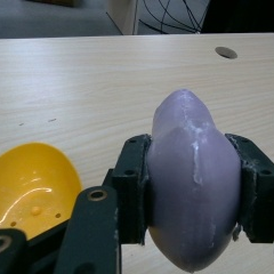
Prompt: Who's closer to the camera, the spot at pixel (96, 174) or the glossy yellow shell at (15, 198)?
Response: The glossy yellow shell at (15, 198).

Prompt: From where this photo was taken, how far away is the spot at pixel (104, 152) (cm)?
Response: 28.5cm.

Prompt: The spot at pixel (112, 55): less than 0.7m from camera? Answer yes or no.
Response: Yes.

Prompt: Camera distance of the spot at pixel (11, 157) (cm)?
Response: 21.2cm.

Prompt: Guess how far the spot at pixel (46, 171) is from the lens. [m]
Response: 0.224m.

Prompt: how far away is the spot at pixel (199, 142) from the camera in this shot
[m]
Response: 0.074m.

